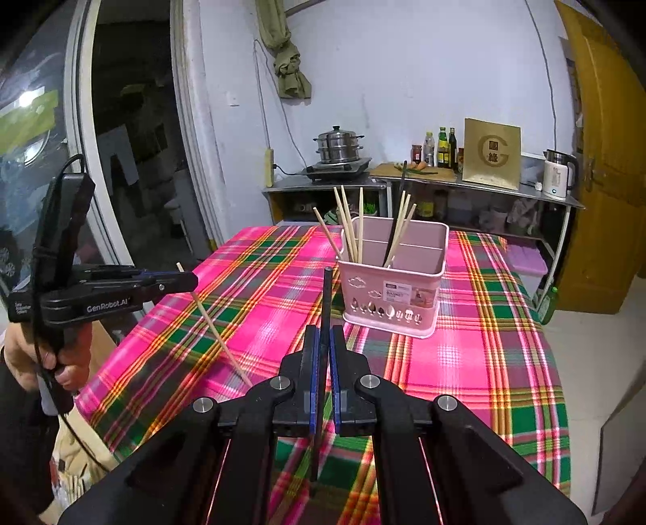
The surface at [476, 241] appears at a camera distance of 0.546 meters.
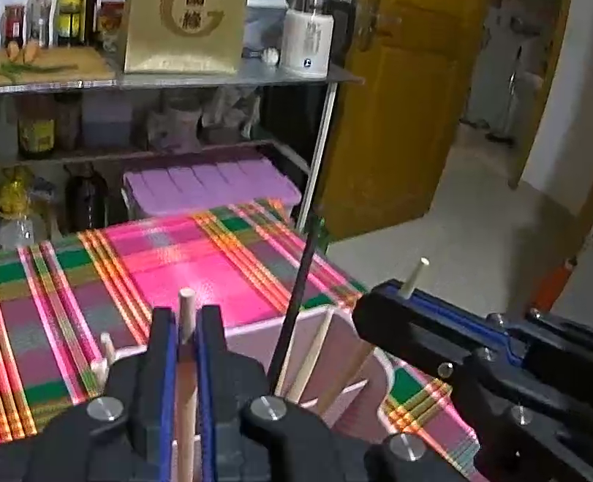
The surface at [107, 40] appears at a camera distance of 1.147 meters.
